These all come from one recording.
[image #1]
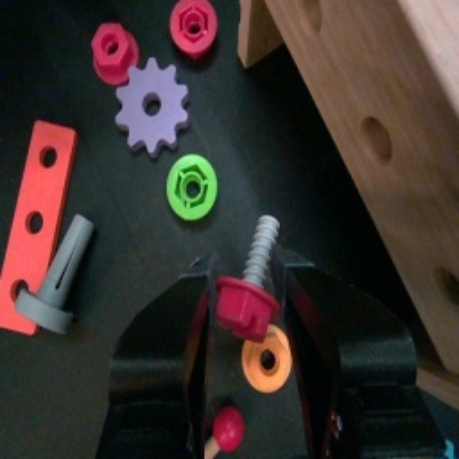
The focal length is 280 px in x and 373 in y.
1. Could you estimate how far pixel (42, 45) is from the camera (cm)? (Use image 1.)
Approx. 20.6 cm.
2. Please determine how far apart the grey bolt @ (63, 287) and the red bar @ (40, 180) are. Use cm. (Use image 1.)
Approx. 6.0 cm.
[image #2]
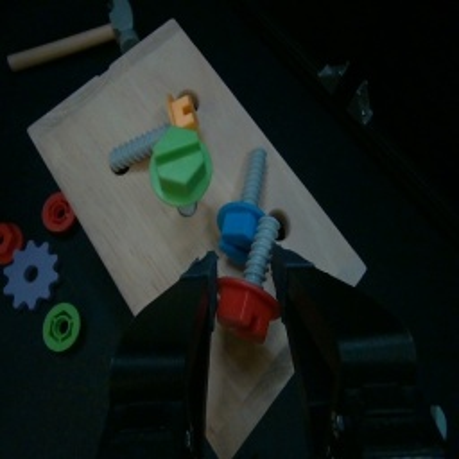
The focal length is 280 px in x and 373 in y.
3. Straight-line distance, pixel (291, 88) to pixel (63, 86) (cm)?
Approx. 26.7 cm.
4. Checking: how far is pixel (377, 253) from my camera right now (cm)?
Approx. 28.6 cm.
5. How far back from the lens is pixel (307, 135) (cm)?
Approx. 31.6 cm.
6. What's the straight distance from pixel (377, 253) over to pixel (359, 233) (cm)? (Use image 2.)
Approx. 2.3 cm.
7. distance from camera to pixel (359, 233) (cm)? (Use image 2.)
Approx. 29.0 cm.
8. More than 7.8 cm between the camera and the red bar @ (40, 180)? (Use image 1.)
Yes.
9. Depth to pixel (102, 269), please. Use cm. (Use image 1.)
Approx. 18.8 cm.
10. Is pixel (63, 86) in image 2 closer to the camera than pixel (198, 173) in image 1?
No.
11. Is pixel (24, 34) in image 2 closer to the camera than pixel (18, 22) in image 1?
No.
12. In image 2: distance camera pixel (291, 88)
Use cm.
Approx. 33.2 cm.
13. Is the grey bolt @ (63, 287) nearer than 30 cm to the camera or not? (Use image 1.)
Yes.
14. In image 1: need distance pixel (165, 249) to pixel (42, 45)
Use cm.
Approx. 14.8 cm.
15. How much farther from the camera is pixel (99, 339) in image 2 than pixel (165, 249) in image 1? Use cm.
7.2 cm.
